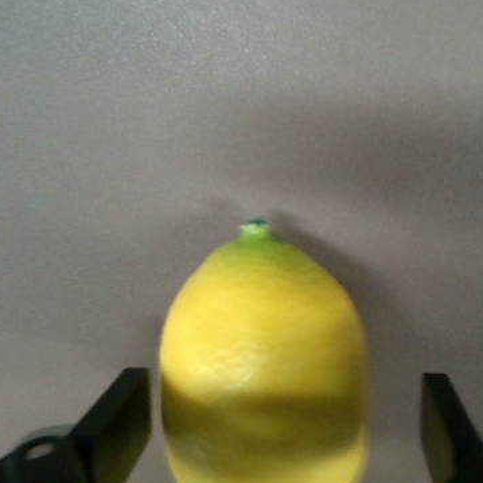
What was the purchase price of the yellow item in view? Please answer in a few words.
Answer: The photo cannot show that.
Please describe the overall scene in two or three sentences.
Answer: A yellow lemon with a greenish tip rests against a plain grey surface, and its lower portion extends beyond the bottom edge of the image. Two dark gripper fingers are visible on either side of it. Soft shadows fall across the surface and over the lower part of the fruit.
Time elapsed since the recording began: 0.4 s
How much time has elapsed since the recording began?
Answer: The elapsed time is 0.4 s.
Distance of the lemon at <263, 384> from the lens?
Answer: 5.1 inches.
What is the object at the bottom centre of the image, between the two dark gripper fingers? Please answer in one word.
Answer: Lemon
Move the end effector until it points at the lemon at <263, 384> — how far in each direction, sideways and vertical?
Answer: Left by 0.1 inches, up by 0.8 inches.
